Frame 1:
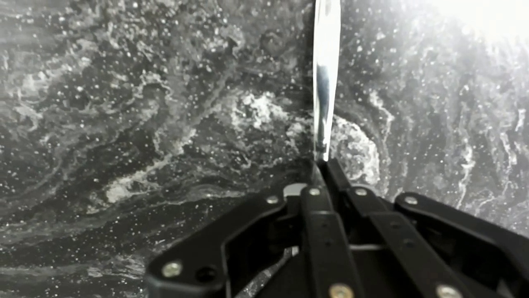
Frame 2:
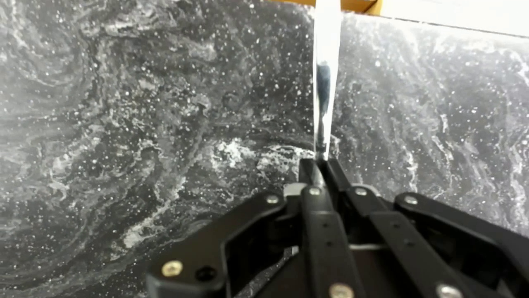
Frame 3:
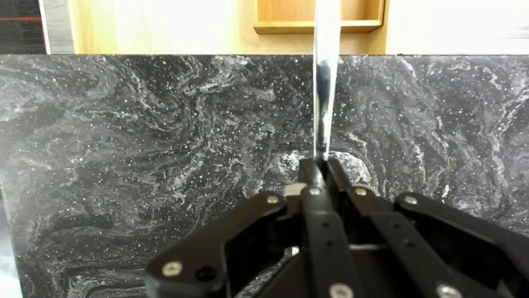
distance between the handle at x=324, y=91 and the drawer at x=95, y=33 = 362 mm
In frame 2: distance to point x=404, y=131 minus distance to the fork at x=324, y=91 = 51 mm
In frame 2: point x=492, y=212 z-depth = 211 mm
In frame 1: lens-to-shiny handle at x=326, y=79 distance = 152 mm
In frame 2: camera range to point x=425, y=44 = 195 mm
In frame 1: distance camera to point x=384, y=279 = 84 mm
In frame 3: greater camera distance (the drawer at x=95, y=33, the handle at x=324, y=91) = the drawer
